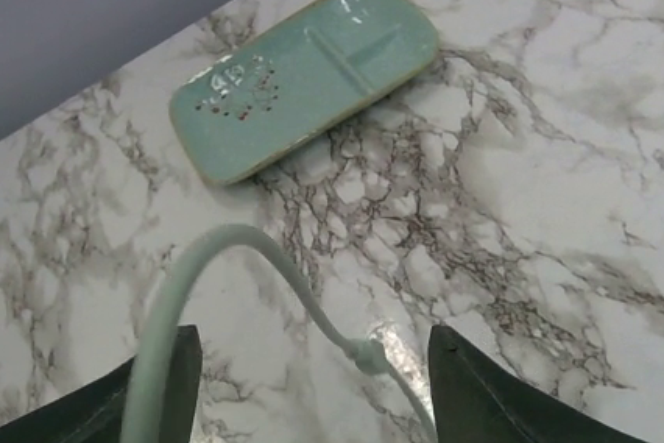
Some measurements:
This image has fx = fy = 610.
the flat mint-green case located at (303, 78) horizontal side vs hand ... Left.
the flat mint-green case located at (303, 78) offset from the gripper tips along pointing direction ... 14.5 inches.
